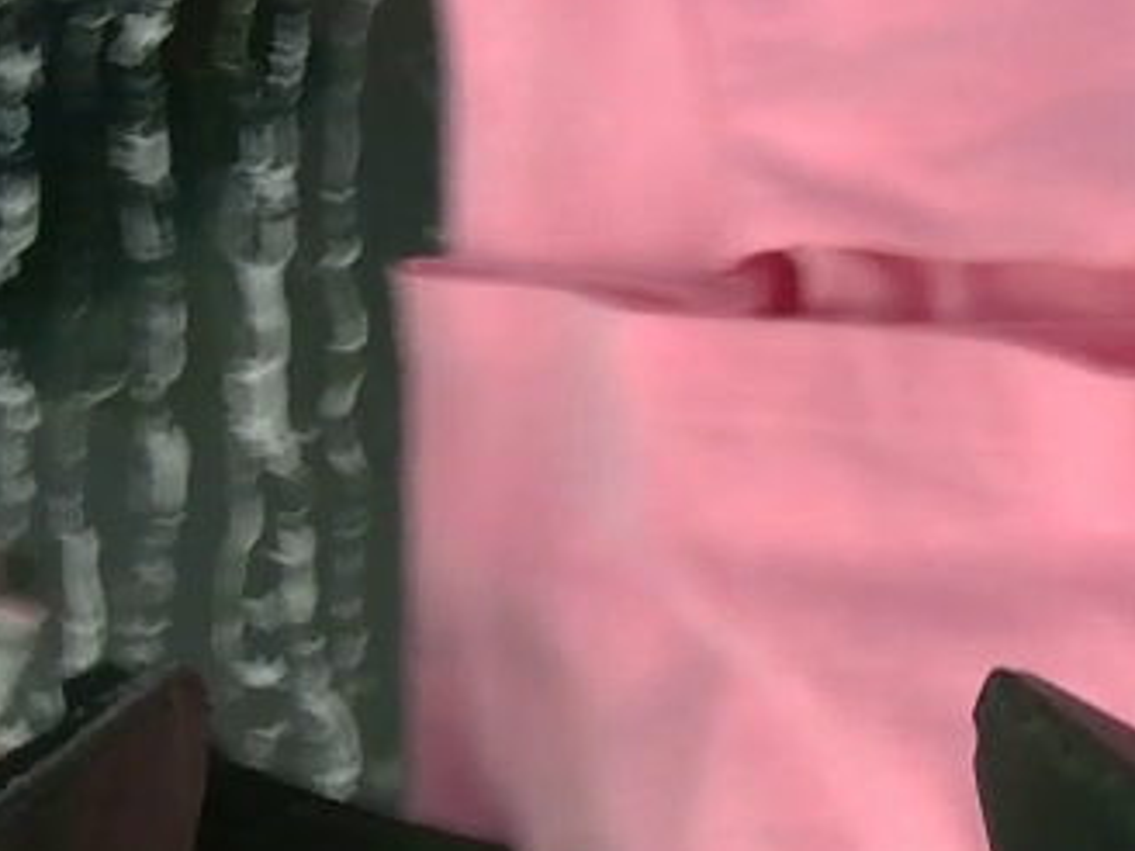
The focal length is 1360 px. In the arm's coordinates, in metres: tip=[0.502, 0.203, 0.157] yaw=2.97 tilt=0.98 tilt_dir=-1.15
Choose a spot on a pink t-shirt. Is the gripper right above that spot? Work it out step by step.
Pink t-shirt: pixel (936, 548)
Going straight down, the gripper lands at: (1051, 564)
Gap right in the picture ≈ -0.023 m
Gap up in the picture ≈ 0.001 m
Picture right, in the arm's axes = (cos(yaw), sin(yaw)) = (cos(2.97), sin(2.97)) = (-0.985, 0.171)
Picture up, in the arm's axes = (-sin(yaw), cos(yaw)) = (-0.171, -0.985)
Move = gap right * picture right + gap up * picture up = -0.023 * (-0.985, 0.171) + 0.001 * (-0.171, -0.985) = (0.022, -0.005) m
Target = tip + move = (0.502, 0.203) + (0.022, -0.005) = (0.524, 0.198) m
Length of the move = sqrt(0.022^2 + (-0.005)^2) = 0.023 m
Lined up (within 0.02 m)? 0.023 >= 0.02, so no
